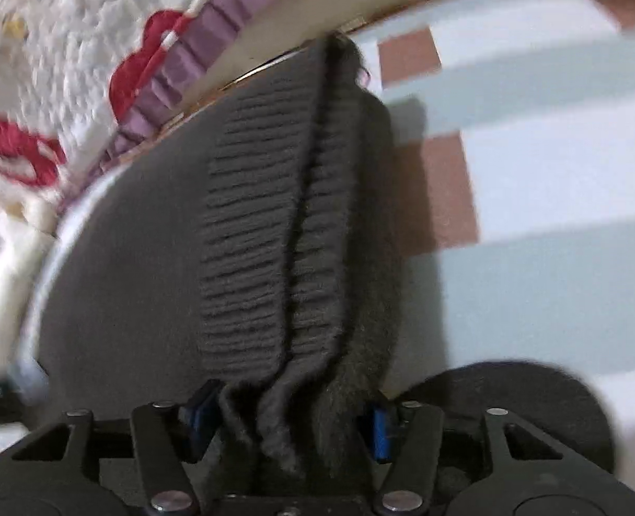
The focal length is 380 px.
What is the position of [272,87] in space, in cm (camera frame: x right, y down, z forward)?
(-1.8, -7.4, 15.7)

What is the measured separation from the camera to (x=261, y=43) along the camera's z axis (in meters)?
0.343

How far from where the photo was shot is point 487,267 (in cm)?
15.7

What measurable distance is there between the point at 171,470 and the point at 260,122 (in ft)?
0.430

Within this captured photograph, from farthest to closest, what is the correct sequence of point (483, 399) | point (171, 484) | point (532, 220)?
point (532, 220)
point (483, 399)
point (171, 484)

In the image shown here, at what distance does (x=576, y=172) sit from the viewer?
15.1 centimetres

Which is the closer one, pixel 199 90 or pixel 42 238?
pixel 199 90

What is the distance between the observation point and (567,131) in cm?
16.1

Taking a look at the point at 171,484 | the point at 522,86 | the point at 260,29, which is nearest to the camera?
the point at 171,484

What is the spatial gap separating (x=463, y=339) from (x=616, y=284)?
0.069 metres

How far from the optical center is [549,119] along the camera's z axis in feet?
0.556

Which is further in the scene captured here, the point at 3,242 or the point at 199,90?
the point at 3,242

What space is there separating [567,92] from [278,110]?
157 millimetres

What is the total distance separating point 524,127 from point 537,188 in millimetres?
40

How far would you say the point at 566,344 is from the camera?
0.125 meters

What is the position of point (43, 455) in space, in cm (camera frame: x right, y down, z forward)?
(-5.9, 4.1, 6.2)

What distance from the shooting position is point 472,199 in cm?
17.5

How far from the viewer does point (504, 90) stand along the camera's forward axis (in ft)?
0.635

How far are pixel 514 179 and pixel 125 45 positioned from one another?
0.383m

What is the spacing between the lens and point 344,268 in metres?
0.128

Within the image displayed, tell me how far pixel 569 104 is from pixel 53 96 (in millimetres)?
533

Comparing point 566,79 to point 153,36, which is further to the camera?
point 153,36

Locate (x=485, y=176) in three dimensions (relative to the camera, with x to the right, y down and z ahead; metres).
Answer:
(0.082, -0.041, 0.177)
